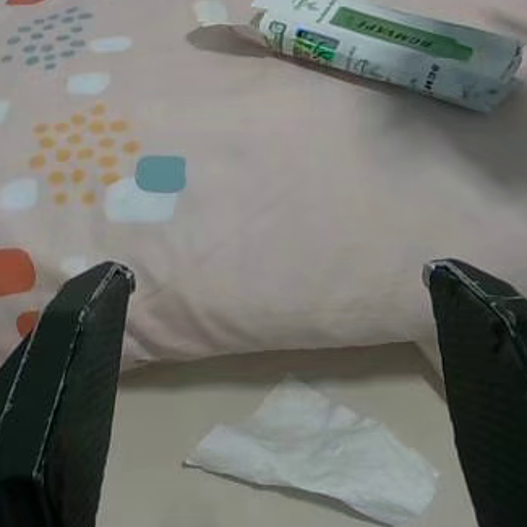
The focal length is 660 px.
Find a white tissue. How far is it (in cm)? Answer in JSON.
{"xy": [302, 441], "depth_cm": 35.9}
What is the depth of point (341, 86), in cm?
34.7
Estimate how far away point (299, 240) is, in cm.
31.8
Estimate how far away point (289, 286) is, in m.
0.318
